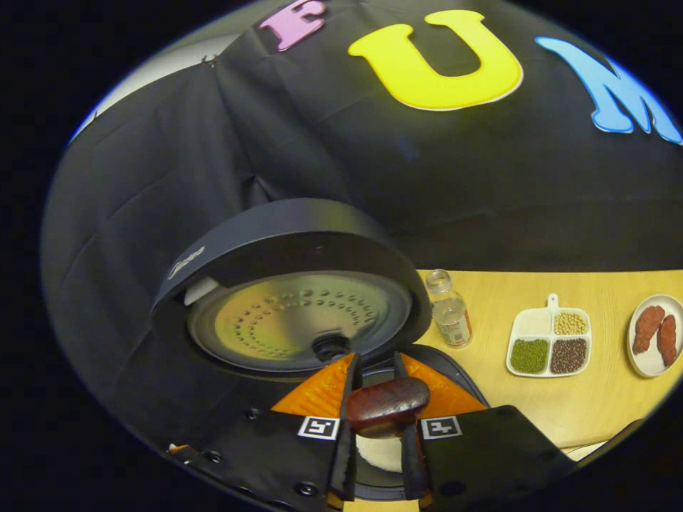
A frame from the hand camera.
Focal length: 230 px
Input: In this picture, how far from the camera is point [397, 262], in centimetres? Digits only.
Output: 12.5
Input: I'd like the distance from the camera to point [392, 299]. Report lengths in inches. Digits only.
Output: 7.3
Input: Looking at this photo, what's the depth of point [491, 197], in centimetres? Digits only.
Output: 37.7
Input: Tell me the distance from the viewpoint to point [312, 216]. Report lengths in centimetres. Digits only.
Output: 10.7
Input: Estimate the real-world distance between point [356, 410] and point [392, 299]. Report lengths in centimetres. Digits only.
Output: 12.8
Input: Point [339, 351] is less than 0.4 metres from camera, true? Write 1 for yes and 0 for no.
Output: 1
